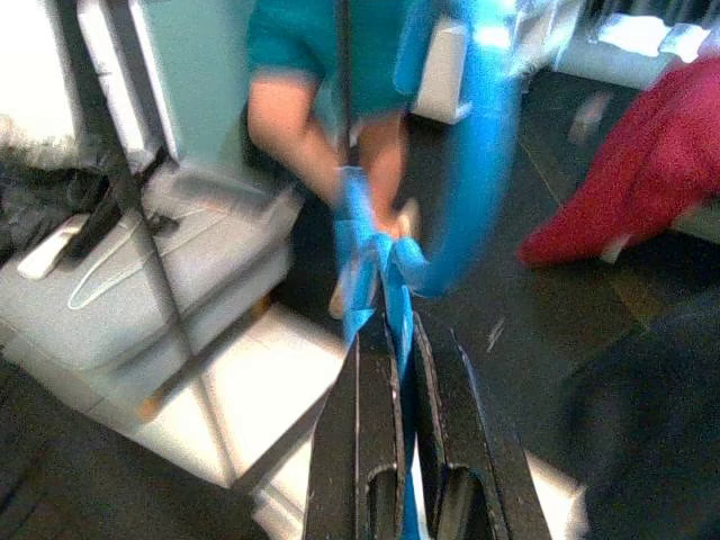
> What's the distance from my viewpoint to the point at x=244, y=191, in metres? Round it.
1.00
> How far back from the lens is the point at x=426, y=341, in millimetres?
85
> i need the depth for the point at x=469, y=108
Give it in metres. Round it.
0.06
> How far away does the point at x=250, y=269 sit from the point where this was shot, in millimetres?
936
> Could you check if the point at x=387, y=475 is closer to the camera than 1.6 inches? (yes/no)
No
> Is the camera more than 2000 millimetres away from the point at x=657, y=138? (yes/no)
No
